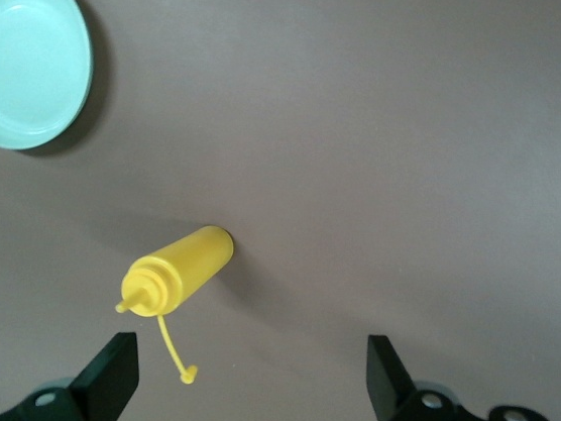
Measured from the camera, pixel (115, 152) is 44.0 cm away.
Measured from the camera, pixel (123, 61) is 42.0 cm away.
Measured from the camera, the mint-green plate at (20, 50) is 43.4 cm away.
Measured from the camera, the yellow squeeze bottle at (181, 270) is 30.7 cm away.
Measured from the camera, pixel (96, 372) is 12.1 cm away.
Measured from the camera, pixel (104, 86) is 42.9 cm away.
